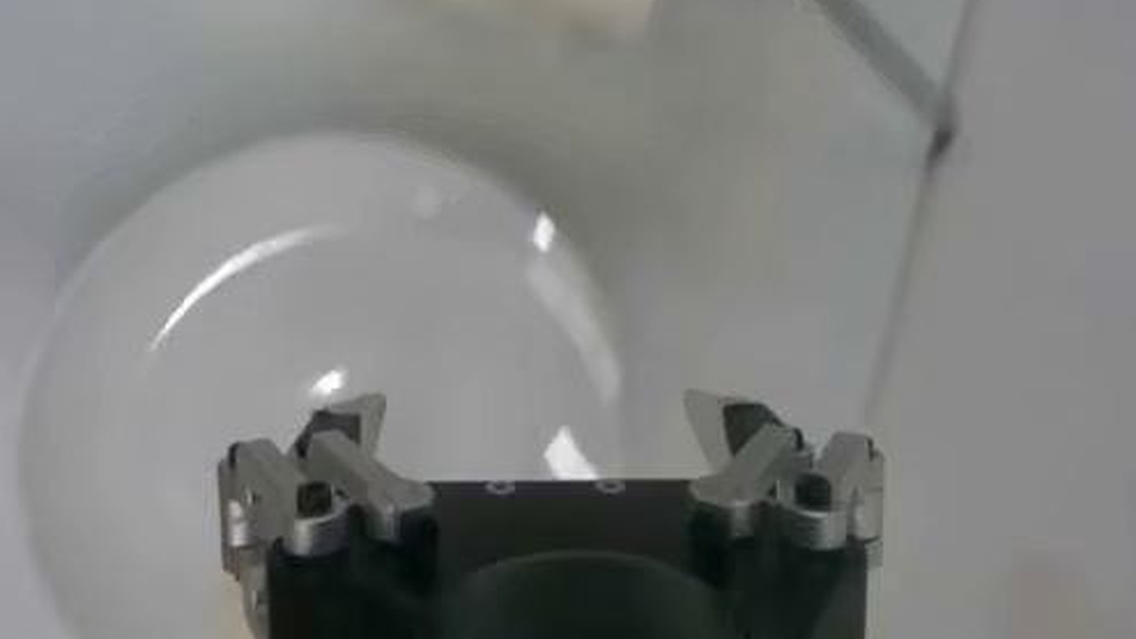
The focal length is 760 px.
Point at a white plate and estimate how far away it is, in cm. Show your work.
Location: (336, 272)
Opposite edges: (24, 492), (571, 246)
Apparent size = √((571 - 24)² + (492 - 246)²) = 600 px
True size ≈ 30.0 cm
Depth = focal length · true size / apparent size = 760 · 30.0 / 600 = 38.0 cm
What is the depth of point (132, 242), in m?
0.366
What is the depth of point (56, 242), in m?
0.368
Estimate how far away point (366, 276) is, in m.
0.407
